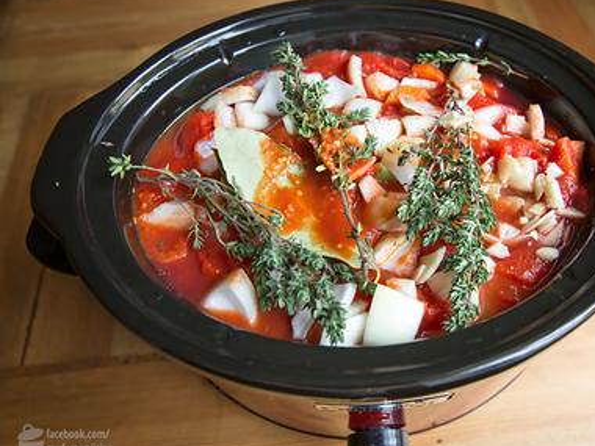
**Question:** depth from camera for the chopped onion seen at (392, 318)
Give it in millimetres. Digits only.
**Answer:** 628

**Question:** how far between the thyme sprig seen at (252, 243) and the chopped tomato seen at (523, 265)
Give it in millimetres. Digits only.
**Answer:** 156

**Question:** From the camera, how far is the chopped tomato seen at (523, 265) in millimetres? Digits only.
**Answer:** 664

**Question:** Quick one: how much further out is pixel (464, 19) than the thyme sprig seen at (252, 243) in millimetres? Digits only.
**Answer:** 106

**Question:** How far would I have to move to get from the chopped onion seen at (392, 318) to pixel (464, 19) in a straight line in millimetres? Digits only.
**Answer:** 230

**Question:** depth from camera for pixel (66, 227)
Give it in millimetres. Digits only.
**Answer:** 639

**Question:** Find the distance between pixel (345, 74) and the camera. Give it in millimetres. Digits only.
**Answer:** 767

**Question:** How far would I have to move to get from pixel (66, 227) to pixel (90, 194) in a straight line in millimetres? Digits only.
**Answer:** 34

